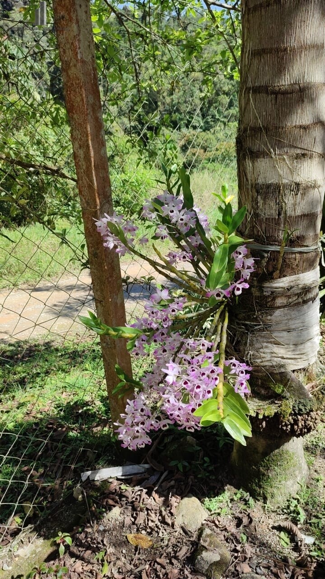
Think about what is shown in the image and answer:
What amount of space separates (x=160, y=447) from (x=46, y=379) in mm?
1059

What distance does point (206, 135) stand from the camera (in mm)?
5672

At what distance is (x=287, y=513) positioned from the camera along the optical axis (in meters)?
1.91

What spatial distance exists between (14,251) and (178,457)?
4.58 metres

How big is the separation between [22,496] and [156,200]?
1.64 m

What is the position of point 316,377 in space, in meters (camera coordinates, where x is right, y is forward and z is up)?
(0.67, 1.77, -0.38)

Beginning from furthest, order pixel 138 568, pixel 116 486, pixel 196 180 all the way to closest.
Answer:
pixel 196 180 → pixel 116 486 → pixel 138 568

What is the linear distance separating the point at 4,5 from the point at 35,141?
32.8 ft

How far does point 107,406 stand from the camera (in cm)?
264

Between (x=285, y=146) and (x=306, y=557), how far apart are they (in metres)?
1.62

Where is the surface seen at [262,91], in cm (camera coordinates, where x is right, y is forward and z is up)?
(35, 142, 69)

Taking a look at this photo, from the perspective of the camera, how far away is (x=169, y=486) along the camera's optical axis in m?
2.03

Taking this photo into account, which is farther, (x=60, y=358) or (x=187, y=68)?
(x=60, y=358)

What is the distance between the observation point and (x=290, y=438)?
1842 millimetres

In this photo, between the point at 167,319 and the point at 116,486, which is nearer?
the point at 167,319

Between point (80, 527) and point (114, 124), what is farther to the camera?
point (114, 124)

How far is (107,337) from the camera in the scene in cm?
197

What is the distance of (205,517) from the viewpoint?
6.19 ft

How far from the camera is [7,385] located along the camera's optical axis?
3.04 meters

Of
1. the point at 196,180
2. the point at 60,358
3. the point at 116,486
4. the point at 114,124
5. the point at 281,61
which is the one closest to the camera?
the point at 281,61

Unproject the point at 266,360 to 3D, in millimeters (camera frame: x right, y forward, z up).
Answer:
(423, 1661, -287)

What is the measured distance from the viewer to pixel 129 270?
18.0ft

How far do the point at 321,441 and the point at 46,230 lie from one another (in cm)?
540
